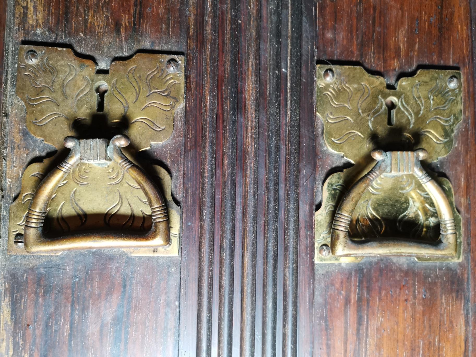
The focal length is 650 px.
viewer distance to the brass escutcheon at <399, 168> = 9.9 inches
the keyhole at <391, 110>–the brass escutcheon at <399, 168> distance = 1.1 inches
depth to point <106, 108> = 10.0 inches
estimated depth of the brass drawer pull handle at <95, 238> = 9.6 inches
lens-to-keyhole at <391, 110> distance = 10.5 inches
